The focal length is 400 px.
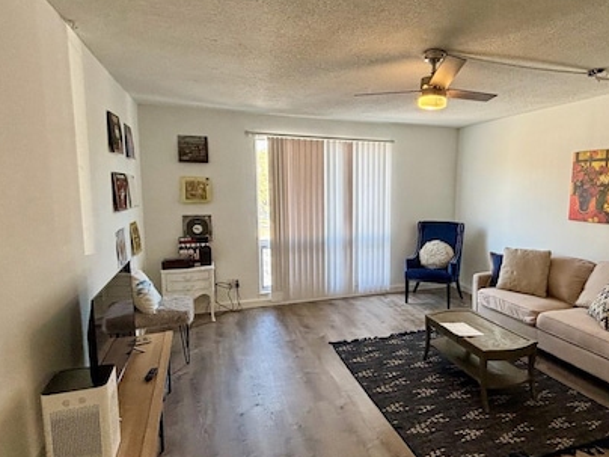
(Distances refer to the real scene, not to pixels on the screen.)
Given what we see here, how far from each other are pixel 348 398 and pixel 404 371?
591mm

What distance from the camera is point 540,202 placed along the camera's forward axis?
162 inches

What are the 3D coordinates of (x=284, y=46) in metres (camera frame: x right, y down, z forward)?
(-0.10, -1.11, 2.49)

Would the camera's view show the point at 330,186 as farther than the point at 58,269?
Yes

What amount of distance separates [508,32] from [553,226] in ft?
8.72

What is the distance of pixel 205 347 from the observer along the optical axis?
3.88 metres

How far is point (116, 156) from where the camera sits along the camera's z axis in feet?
11.1

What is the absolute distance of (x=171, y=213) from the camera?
4.76 metres

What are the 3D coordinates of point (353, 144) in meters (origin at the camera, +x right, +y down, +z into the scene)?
(0.68, -1.09, 5.14)

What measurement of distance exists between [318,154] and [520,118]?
8.09 ft

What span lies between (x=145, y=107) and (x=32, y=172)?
3035mm

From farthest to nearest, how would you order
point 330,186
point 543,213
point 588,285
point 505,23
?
point 330,186
point 543,213
point 588,285
point 505,23

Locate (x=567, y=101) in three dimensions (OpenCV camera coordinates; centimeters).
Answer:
(266, -128, 365)

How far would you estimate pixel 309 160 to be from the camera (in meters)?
5.00

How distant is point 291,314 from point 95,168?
2707mm

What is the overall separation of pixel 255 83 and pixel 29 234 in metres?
2.18

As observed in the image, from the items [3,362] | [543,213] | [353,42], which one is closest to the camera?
[3,362]

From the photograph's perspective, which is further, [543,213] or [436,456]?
[543,213]

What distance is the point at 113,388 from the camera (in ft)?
5.63

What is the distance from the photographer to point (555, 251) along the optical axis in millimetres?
3905

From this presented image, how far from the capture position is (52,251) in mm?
2003

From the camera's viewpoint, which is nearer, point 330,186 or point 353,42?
point 353,42

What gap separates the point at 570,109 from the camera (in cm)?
371
